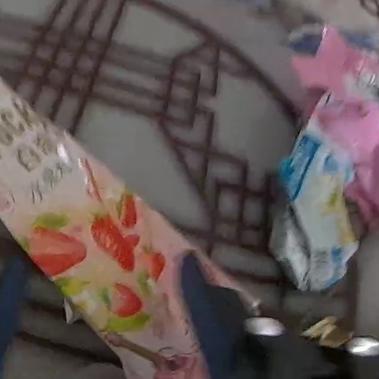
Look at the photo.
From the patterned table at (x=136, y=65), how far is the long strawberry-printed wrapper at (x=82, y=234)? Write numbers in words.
One hundred thirty-nine millimetres.

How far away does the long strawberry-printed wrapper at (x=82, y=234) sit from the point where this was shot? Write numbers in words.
One hundred twenty millimetres.

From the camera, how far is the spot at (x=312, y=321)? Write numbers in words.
One hundred ninety-four millimetres.

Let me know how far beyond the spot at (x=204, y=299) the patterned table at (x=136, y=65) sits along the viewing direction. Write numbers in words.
One hundred twenty-five millimetres.

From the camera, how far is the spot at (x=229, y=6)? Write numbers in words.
Two hundred eighty-two millimetres.

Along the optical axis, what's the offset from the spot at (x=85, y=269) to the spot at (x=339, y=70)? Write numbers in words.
Seventy-one millimetres.

